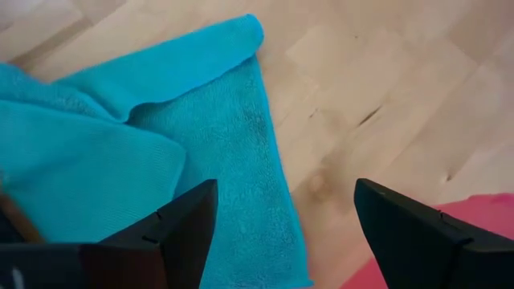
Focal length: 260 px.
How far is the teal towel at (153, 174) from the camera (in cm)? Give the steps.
Actual size ≈ 20.5 cm
Opposite edges: (17, 202), (277, 150)
Size in the image = √((277 − 17)² + (202 − 150)²) = 265 px
Distance from the camera = focal length × actual size / size in the image = 260 × 20.5 / 265 = 20.1 cm
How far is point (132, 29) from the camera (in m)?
0.237
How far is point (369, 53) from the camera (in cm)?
25.8
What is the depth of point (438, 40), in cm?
27.0
